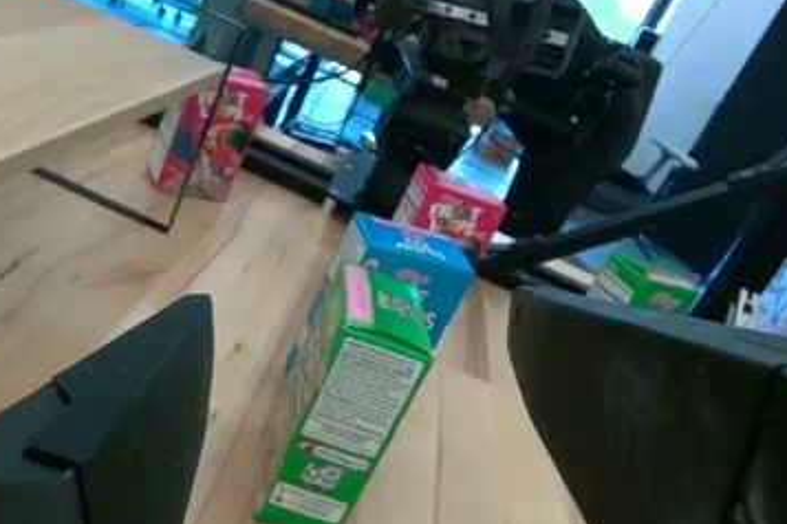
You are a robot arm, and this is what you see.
**Distance the end effector must still advance to draw even with the blue cereal box near (397, 249) in centimeters? Number only.**
29.0

**how much to nudge the hand left or right for the blue cereal box near (397, 249)
Use centimeters.**
5.0 to the right

